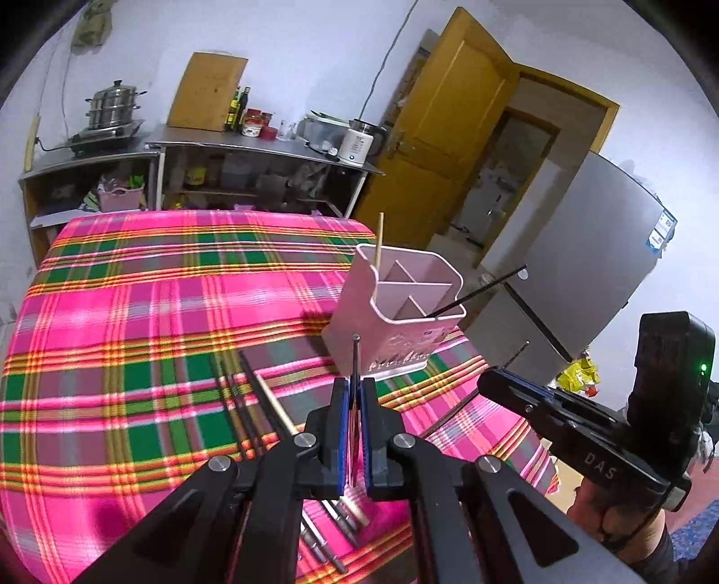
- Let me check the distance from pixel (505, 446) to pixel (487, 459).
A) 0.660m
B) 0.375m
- B) 0.375m
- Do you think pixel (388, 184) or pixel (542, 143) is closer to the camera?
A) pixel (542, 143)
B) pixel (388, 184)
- B) pixel (388, 184)
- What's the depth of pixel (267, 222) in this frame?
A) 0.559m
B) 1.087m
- A) 0.559m
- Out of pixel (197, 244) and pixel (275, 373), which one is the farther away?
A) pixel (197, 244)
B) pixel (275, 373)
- A) pixel (197, 244)
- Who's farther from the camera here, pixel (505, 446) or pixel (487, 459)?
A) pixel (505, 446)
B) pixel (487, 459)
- A) pixel (505, 446)
